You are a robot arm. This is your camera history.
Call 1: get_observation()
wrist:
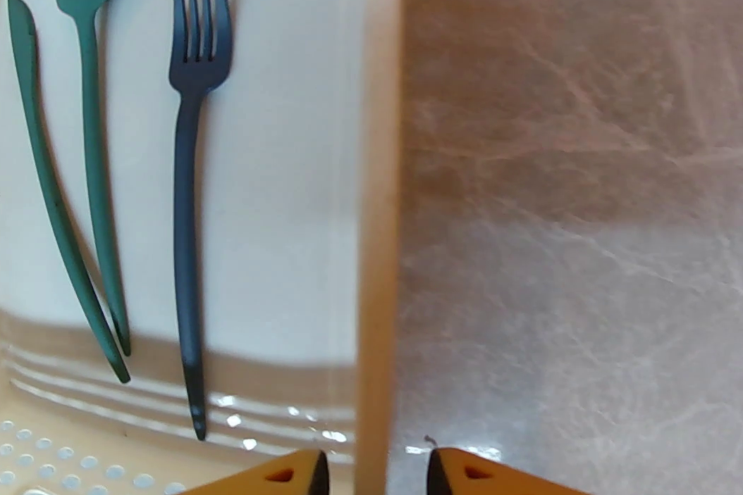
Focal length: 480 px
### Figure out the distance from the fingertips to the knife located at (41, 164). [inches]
6.7 inches

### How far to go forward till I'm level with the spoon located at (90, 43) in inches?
4.1 inches

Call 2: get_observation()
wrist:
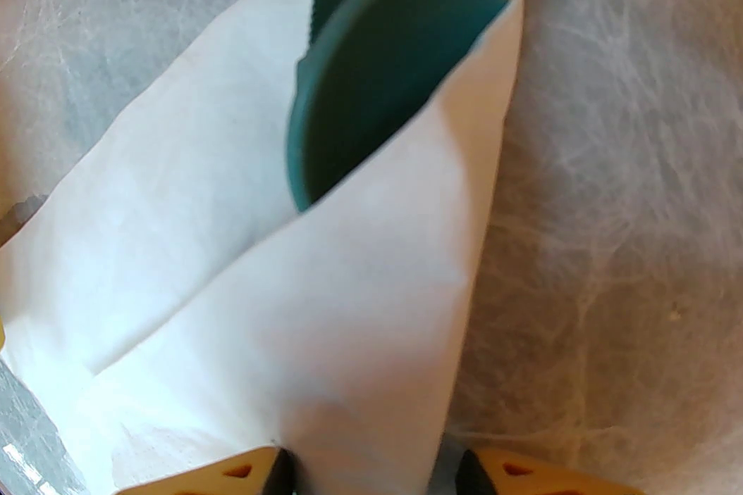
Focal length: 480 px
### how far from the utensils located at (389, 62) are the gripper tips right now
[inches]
3.0 inches

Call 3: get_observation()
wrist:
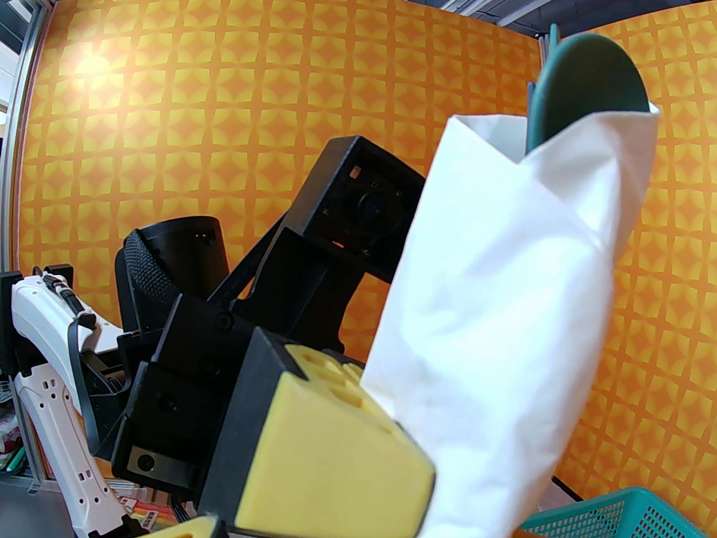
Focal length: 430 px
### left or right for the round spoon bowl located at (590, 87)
Right

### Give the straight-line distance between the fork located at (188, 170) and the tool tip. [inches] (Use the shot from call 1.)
4.3 inches

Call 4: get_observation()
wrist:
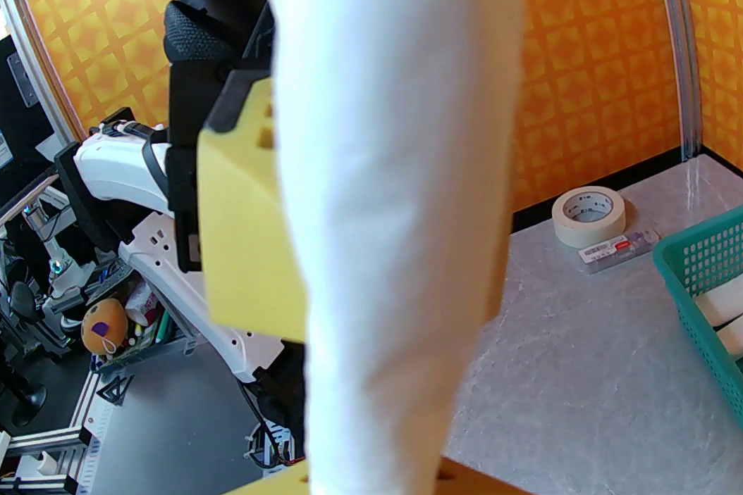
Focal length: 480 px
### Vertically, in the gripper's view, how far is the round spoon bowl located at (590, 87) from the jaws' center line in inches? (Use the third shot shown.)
Up: 3.8 inches

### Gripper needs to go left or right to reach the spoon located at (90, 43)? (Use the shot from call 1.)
Left

